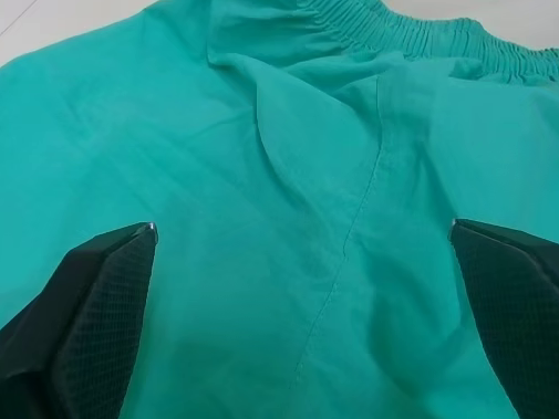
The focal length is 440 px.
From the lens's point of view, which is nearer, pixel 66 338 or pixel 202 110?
pixel 66 338

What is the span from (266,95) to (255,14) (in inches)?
2.01

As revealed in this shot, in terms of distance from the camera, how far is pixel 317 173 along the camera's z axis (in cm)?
16.1

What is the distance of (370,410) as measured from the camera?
120 mm

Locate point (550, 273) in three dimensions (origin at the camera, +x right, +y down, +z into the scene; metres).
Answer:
(0.044, 0.010, 0.071)

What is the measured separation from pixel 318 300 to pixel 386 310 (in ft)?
0.069

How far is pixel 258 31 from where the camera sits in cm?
20.1

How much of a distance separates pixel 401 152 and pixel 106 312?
0.121 meters

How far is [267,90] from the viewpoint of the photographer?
0.176 meters

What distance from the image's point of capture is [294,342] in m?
0.132

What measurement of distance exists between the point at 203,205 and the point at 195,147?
2.7 centimetres

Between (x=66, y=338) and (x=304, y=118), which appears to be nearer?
(x=66, y=338)

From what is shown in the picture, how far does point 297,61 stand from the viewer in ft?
0.655

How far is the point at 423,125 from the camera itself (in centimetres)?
16.1

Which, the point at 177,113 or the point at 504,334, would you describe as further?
the point at 177,113

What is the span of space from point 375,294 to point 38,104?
161mm

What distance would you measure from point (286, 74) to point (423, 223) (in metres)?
0.085

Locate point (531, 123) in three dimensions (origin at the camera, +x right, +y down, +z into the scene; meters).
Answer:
(0.097, -0.033, 0.167)

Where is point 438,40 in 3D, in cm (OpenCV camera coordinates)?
(7.6, -8.1, 20.6)

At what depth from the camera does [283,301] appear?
139 mm

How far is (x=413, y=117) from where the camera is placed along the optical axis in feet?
0.536
